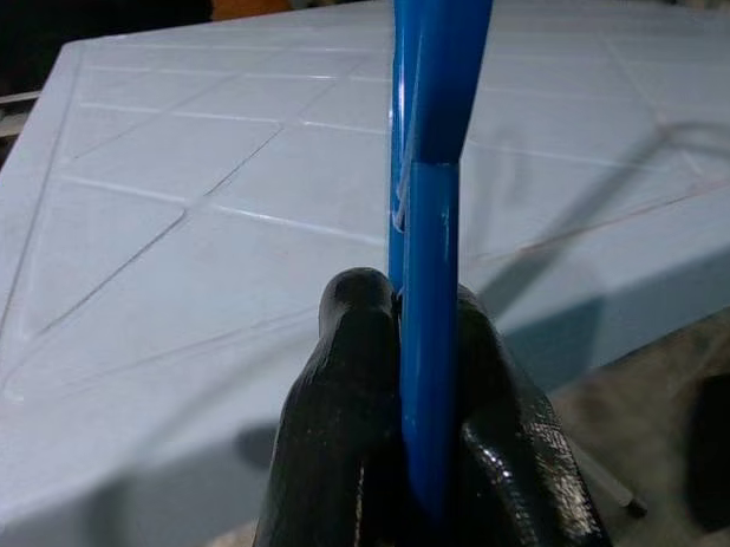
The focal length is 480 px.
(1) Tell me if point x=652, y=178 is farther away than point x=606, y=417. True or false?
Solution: False
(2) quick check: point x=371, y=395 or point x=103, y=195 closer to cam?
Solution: In this photo, of point x=371, y=395 and point x=103, y=195, the one closer to the camera is point x=371, y=395.
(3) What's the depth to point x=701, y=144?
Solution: The z-distance from the camera to point x=701, y=144 is 26.6 centimeters.
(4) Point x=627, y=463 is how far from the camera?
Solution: The distance between the lens and point x=627, y=463 is 89.0 centimeters.
